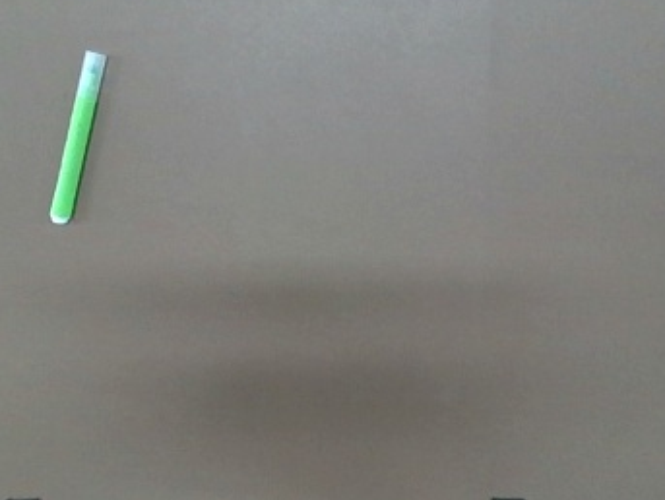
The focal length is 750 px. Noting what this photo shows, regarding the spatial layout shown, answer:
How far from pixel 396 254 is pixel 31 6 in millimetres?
327

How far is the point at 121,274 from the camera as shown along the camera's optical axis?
578 millimetres

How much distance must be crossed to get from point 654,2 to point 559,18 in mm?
69

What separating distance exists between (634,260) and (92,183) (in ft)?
1.36

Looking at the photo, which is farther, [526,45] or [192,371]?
[192,371]

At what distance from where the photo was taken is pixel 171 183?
0.56 metres

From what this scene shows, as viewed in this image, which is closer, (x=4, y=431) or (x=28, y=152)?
(x=28, y=152)

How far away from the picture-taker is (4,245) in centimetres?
57.4

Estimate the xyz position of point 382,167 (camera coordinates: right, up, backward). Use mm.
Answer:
(37, 62, -562)

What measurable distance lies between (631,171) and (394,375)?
0.24 m

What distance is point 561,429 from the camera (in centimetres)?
59.8

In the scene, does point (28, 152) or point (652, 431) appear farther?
point (652, 431)

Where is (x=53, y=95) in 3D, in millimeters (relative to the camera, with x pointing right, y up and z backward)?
(-209, 115, -553)

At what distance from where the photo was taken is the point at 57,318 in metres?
0.58

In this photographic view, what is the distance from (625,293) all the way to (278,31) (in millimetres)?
328

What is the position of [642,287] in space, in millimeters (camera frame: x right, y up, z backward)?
(237, -29, -578)

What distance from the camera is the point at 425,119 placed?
0.56 m

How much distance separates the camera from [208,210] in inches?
22.38

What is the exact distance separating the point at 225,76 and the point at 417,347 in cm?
25.3

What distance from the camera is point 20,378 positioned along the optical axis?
1.947 feet

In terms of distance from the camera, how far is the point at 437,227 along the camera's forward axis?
570 mm
